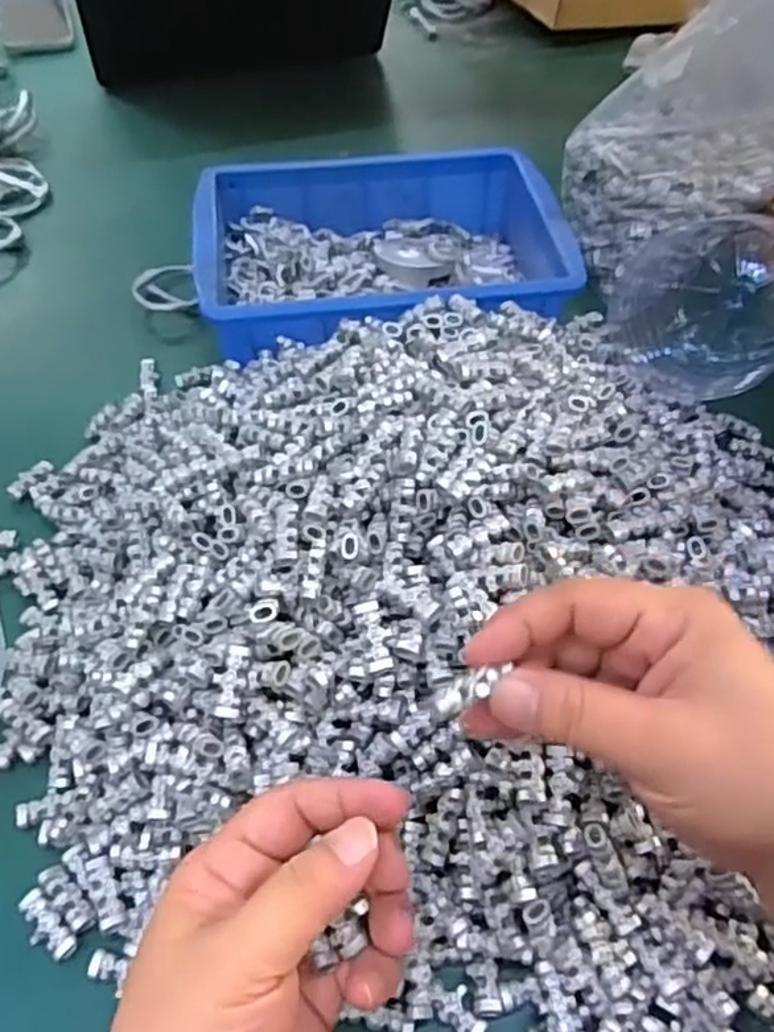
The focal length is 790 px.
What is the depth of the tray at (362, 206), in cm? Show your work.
Endpoints: (193, 275), (568, 223)
Real size: about 26.6 cm
Apparent size = sqrt((568 - 193)^2 + (275 - 223)^2) = 379 px
Distance = focal length * real size / apparent size = 790 * 26.6 / 379 = 55.4 cm
